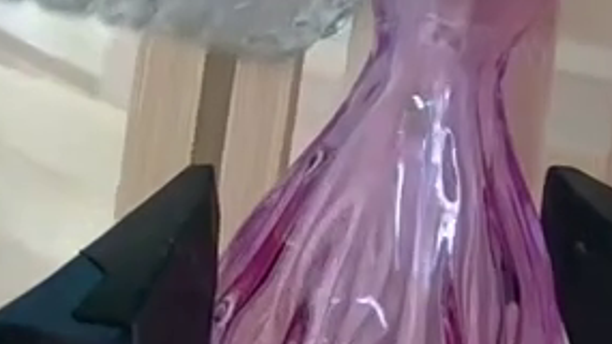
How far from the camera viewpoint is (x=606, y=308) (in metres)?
0.082

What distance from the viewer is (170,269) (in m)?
0.075

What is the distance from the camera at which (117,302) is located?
6.9 cm

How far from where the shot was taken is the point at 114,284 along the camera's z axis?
73 millimetres

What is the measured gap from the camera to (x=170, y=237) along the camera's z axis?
8.3 cm

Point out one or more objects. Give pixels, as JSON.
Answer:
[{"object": "pink swirled vase", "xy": [391, 220]}]
